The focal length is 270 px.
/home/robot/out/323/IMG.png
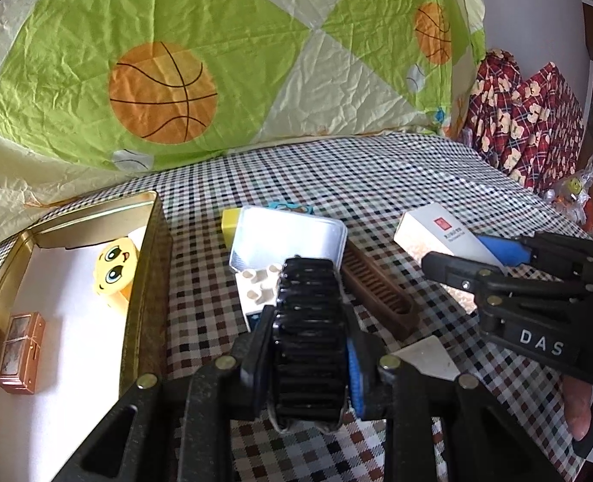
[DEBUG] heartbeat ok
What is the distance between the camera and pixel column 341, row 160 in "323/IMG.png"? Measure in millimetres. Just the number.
385
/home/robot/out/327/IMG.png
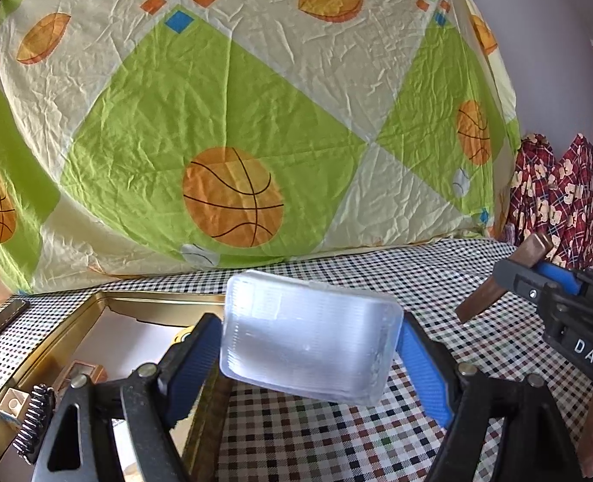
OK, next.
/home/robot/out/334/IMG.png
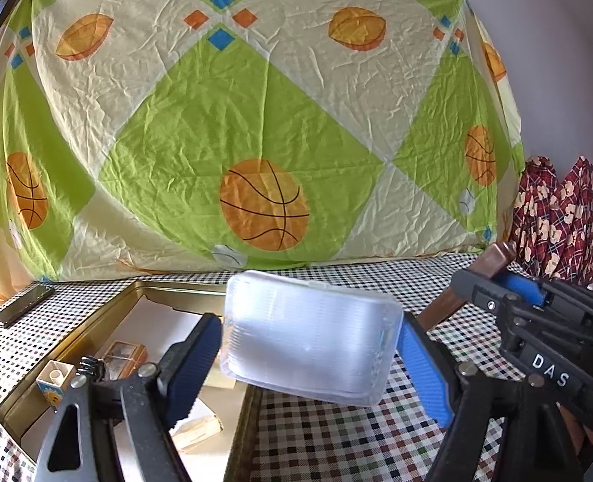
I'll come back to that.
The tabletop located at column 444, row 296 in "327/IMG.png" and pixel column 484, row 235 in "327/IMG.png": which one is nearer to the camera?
tabletop located at column 444, row 296 in "327/IMG.png"
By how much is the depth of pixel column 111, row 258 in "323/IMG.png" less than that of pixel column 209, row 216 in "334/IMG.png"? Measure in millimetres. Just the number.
257
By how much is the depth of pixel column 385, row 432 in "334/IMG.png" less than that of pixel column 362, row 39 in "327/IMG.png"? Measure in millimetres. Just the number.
206
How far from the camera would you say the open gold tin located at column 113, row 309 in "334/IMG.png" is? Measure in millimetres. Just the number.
256
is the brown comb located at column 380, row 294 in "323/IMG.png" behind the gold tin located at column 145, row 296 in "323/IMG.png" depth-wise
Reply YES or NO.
YES.
